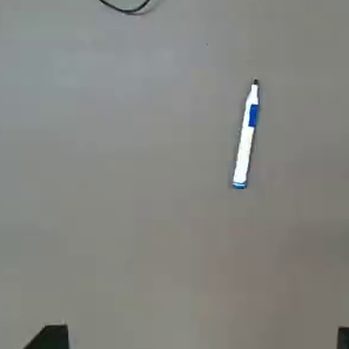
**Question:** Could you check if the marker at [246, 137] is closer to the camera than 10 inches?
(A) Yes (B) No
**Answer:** B

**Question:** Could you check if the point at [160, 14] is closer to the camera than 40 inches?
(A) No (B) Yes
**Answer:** B

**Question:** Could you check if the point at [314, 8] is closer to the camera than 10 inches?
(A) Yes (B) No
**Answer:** B

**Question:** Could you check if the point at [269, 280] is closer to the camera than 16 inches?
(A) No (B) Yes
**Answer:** A

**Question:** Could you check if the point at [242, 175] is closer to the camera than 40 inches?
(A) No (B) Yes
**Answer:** B

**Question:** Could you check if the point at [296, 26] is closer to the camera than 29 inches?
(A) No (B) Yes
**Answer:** B

